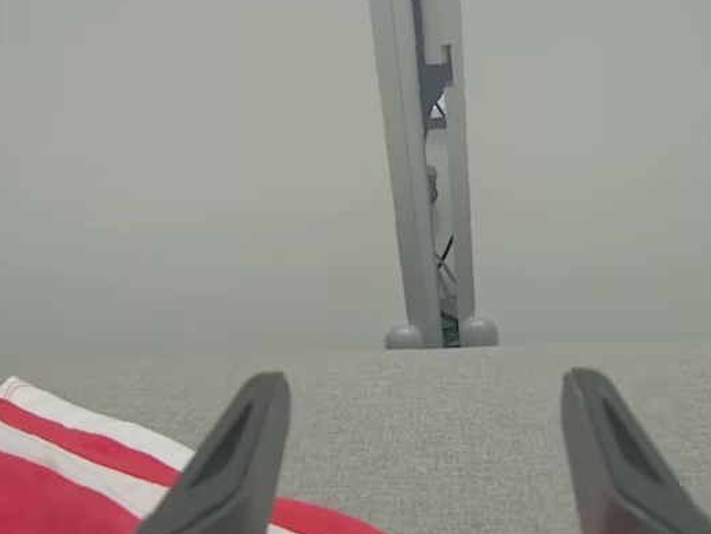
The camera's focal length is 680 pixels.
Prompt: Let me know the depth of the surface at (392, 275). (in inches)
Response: 26.7 in

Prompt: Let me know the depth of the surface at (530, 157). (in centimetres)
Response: 62.3 cm

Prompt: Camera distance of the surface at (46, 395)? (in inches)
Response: 14.1 in

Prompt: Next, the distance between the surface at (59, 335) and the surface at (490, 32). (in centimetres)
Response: 53.7 cm

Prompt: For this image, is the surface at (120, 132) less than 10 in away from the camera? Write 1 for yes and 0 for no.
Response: 0

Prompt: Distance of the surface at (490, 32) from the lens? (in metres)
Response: 0.592 m

